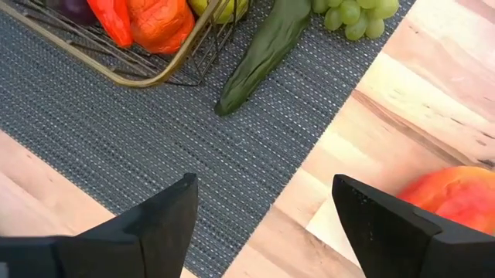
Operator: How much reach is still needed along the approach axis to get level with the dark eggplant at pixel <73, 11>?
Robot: 107 mm
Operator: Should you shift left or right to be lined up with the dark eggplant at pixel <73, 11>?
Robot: left
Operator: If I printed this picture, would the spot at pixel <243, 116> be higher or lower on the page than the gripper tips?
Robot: higher
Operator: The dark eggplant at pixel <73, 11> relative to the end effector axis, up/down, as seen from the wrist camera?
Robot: up: 81 mm
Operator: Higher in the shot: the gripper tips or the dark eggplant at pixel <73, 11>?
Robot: the dark eggplant at pixel <73, 11>
